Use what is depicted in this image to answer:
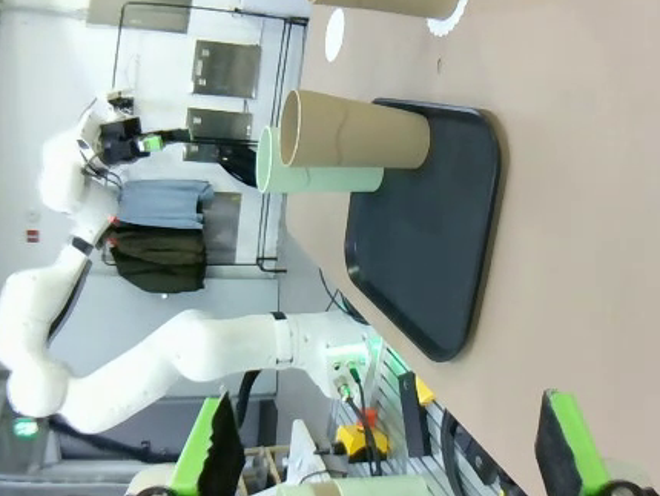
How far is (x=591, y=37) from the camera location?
0.375 meters

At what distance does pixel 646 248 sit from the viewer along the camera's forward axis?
33.1cm

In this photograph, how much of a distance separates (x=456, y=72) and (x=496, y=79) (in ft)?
0.251

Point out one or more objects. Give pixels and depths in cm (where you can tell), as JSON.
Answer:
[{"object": "mint green cup", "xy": [320, 178]}, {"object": "black tray", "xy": [430, 229], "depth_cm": 61.0}]

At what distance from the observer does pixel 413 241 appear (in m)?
0.647

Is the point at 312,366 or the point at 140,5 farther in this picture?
the point at 140,5

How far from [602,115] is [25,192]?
4.420 meters

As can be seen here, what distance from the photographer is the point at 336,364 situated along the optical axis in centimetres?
108.1

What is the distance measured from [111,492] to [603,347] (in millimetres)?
4017

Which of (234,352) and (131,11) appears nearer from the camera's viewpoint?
(234,352)

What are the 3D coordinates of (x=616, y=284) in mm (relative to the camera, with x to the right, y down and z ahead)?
(202, 26, 357)

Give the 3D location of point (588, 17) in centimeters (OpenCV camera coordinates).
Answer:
(19.9, -18.3, 37.8)

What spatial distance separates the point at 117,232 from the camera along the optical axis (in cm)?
407.7

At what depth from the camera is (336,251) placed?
35.34 inches

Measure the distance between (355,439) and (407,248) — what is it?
515mm

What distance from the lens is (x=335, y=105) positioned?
568mm

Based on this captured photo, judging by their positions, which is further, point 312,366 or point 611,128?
point 312,366

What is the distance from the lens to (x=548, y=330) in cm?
42.4
